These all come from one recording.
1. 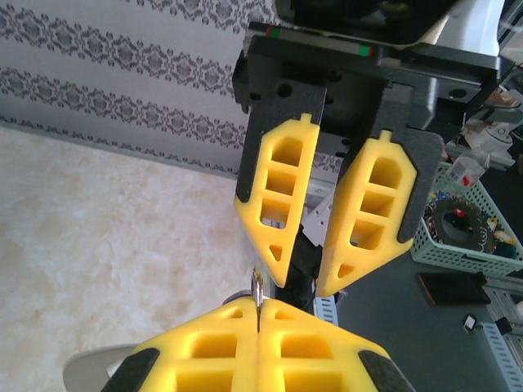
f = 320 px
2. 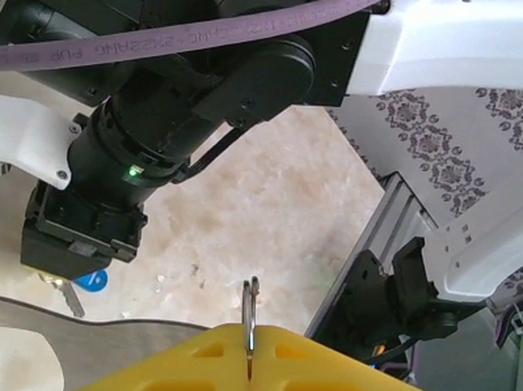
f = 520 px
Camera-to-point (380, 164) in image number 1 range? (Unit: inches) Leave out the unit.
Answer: 4.7
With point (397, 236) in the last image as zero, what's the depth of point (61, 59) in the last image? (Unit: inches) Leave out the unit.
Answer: -22.3
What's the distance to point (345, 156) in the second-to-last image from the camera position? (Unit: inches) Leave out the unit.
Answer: 6.7
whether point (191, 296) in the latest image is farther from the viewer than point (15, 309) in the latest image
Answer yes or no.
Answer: Yes
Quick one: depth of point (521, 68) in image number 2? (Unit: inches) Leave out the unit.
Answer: 9.4
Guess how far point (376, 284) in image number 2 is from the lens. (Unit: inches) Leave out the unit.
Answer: 22.3
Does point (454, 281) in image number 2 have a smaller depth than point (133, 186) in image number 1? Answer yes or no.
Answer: Yes
